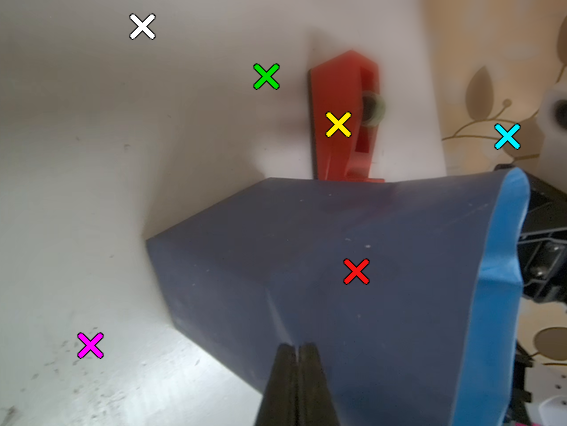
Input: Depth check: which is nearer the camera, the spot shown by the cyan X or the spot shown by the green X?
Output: The spot shown by the green X.
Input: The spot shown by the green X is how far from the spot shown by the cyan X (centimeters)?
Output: ~60.6 centimetres.
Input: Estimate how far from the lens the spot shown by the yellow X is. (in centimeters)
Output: ~32.4 centimetres.
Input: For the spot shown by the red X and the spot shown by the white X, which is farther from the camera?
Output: The spot shown by the white X.
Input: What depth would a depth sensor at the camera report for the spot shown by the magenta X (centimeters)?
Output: ~20.3 centimetres.
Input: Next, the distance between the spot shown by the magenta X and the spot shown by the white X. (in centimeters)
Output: ~21.7 centimetres.
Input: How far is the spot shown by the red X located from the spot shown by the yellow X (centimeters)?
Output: ~23.6 centimetres.
